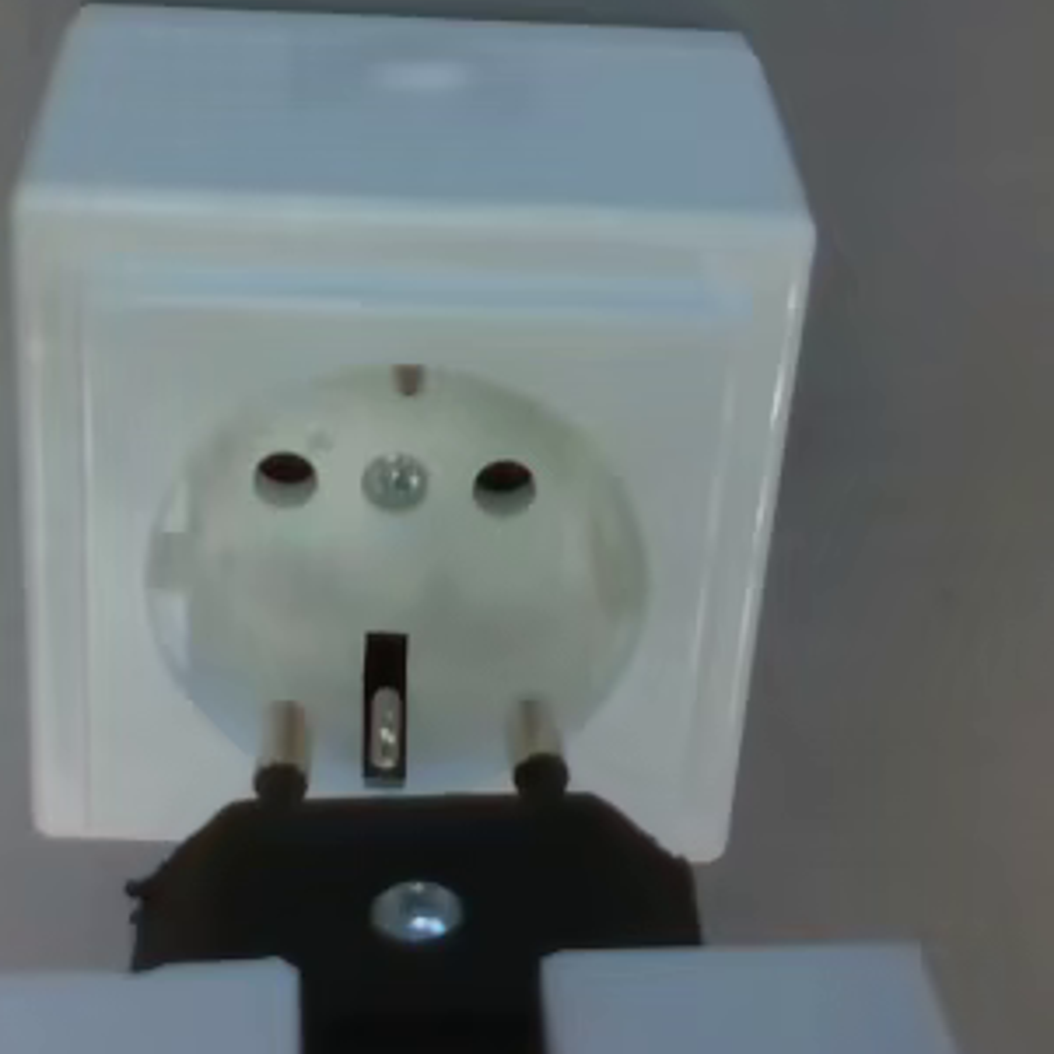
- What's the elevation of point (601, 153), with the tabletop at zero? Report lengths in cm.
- 3.7 centimetres
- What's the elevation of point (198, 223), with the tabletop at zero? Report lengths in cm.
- 4.9 centimetres
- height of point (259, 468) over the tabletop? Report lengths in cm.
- 3.4 centimetres
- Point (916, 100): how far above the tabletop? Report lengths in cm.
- 0.0 centimetres
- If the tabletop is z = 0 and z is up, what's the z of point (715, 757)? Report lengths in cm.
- 4.9 centimetres
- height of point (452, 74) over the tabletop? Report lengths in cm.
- 2.1 centimetres
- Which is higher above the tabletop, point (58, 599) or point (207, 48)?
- point (58, 599)
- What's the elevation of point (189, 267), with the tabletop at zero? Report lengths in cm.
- 5.0 centimetres
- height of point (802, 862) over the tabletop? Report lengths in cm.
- 0.0 centimetres
